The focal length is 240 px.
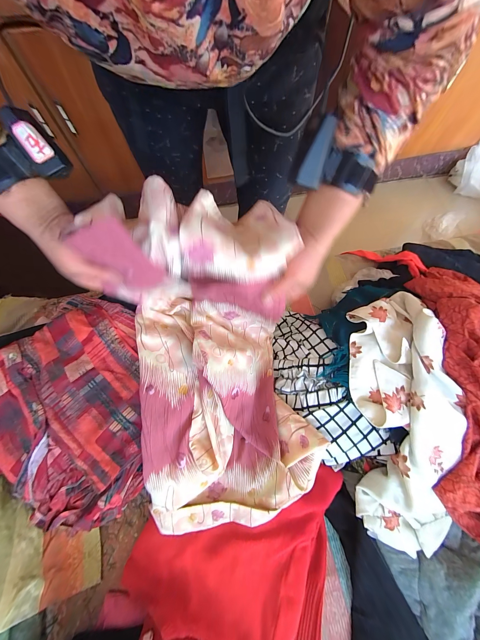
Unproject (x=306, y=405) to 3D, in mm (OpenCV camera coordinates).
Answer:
(107, 137, 391)

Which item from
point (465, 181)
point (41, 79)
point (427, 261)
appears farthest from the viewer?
point (465, 181)

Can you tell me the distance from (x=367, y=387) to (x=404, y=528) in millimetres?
204

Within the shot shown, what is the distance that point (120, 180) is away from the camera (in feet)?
3.026

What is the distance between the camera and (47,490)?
324mm

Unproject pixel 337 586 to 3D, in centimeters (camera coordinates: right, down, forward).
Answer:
(15.4, 42.1, 38.5)

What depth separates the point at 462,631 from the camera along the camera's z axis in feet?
1.049

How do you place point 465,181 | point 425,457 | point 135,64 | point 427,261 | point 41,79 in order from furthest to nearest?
1. point 465,181
2. point 41,79
3. point 427,261
4. point 425,457
5. point 135,64

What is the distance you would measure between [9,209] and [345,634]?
2.420 feet

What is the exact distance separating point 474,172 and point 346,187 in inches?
60.51

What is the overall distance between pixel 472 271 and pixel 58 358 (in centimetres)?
82.7

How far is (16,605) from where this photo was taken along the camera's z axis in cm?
31.5

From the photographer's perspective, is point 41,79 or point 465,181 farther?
point 465,181

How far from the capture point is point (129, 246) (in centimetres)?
28.1

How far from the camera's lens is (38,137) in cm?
27.0

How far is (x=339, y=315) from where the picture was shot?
1.390 ft

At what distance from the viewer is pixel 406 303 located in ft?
1.381

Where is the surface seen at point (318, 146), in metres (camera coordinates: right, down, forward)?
(0.085, -0.187, 0.262)

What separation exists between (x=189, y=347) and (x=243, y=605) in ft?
1.207

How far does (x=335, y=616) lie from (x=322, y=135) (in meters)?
0.660

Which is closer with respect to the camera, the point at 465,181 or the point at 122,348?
the point at 122,348

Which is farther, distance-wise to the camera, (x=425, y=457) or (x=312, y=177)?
(x=425, y=457)

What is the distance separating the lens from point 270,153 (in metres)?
0.483
